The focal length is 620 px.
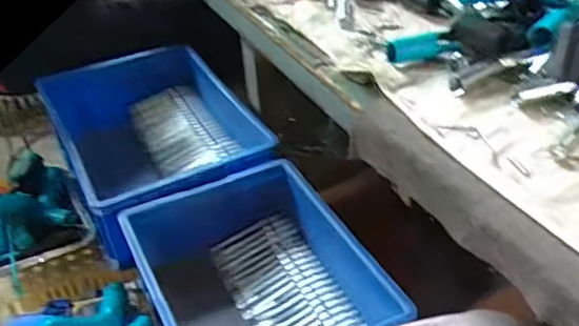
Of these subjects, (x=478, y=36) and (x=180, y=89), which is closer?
(x=478, y=36)

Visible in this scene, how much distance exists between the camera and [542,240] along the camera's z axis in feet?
1.722

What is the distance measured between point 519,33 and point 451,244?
43.7 cm

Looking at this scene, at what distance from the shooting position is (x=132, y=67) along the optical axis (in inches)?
42.33

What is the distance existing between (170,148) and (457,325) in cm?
59.3

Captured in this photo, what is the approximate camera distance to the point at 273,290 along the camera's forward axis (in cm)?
85.2

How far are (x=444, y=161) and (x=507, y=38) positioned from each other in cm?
21.6

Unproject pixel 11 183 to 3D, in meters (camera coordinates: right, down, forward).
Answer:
(-0.464, 0.034, 1.028)

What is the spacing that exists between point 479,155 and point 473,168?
1.9 cm

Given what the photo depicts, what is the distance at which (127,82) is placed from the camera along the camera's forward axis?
109.1 cm

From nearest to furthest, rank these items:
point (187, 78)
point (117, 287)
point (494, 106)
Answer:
point (494, 106), point (117, 287), point (187, 78)

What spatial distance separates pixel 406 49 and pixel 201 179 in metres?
0.330

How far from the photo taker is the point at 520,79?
68.4 centimetres

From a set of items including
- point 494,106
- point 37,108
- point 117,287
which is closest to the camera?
point 494,106

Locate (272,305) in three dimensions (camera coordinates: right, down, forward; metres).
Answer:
(-0.024, 0.194, 0.841)

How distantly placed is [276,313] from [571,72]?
1.553ft

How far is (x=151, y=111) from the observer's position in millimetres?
1086

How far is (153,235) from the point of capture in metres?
0.860

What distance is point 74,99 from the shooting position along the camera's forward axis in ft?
3.538

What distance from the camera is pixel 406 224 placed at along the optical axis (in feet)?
3.453

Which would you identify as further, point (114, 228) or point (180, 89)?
point (180, 89)

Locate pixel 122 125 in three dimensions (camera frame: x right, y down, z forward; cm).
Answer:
(-29.4, -6.6, 108.8)

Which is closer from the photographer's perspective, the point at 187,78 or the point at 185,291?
the point at 185,291
